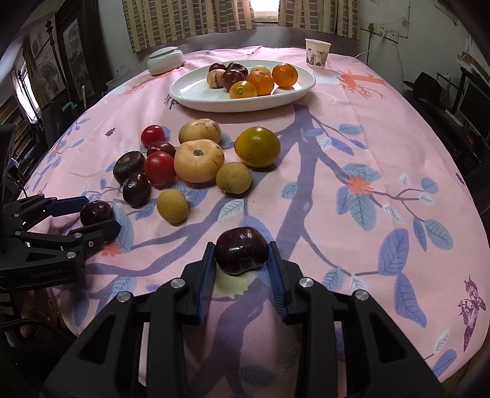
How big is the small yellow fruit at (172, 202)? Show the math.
Physical size ≈ 2.7 cm
Opposite edges: (172, 189), (172, 223)
Size in pixels = 223 − 189 = 34 px
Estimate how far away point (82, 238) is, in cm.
10.6
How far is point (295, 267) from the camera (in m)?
0.088
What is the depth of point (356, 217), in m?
0.131
